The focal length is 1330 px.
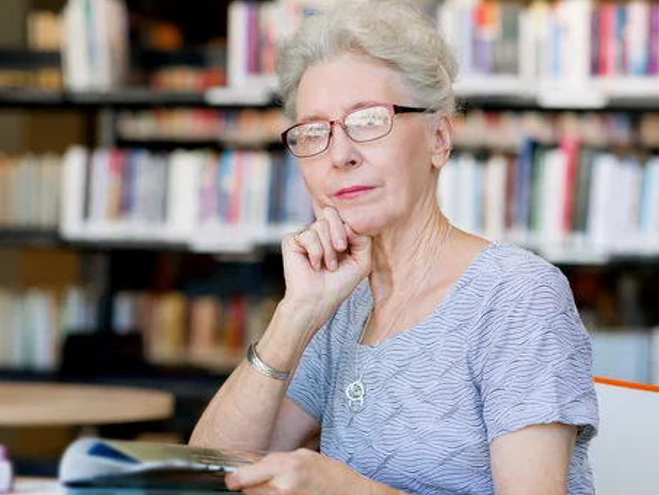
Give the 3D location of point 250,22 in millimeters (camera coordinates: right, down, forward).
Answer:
(-265, -760, 4483)

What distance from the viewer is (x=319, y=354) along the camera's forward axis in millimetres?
1902

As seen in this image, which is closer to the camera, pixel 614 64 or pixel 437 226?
pixel 437 226

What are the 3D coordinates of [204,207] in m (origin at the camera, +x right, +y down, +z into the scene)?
(-0.43, -0.14, 4.52)

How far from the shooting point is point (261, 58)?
4.49 meters

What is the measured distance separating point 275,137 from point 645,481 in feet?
14.0

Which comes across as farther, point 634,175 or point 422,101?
point 634,175

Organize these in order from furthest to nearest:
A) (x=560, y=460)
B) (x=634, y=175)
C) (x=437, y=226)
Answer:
(x=634, y=175), (x=437, y=226), (x=560, y=460)

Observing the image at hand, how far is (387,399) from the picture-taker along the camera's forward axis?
67.2 inches

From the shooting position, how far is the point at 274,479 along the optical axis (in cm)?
126

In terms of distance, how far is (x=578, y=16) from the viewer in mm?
4305

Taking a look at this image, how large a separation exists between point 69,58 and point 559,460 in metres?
3.45

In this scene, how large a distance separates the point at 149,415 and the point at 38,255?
5350mm

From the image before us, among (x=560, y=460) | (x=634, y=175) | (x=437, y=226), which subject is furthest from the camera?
(x=634, y=175)

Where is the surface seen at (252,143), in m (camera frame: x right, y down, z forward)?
(-0.36, -0.49, 6.24)

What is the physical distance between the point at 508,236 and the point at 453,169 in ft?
0.91

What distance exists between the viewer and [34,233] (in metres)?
4.66

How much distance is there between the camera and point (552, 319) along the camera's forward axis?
163cm

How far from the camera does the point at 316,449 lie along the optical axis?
76.8 inches

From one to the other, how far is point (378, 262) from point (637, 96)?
2.64 meters

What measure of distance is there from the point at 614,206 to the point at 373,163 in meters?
2.62

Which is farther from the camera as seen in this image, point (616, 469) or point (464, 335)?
point (616, 469)

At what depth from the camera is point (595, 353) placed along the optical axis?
427 centimetres
